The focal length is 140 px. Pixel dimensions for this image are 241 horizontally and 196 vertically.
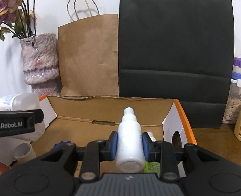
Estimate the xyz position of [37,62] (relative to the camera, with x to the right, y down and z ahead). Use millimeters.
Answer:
(-246, -105, 349)

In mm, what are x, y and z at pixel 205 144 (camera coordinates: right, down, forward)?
(173, 95, 233)

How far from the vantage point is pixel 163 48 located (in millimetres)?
259

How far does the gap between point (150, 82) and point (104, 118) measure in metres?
0.14

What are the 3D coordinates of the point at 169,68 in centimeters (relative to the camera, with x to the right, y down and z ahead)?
(10.0, -6.2, 26.9)

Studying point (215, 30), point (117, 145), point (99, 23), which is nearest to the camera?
point (117, 145)

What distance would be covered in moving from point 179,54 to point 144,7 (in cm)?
12.1

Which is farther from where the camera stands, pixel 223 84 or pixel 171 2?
pixel 223 84

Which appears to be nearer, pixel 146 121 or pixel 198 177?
pixel 198 177

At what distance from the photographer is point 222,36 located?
20.8cm

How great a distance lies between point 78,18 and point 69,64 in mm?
156

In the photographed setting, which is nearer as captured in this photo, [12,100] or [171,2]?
[12,100]

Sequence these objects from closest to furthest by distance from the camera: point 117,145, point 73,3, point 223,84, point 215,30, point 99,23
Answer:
point 117,145
point 215,30
point 223,84
point 99,23
point 73,3

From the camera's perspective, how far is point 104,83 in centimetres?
36.0

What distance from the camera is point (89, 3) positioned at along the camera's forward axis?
1.177ft

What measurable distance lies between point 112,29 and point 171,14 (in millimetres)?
155

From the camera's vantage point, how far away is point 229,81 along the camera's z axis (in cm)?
23.4

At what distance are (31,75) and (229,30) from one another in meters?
0.52

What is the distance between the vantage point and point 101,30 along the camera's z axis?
1.075 ft

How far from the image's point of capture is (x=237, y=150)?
7.64 inches

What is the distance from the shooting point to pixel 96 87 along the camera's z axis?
36.7 centimetres

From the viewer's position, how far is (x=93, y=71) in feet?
1.18

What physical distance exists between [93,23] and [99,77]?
0.480ft
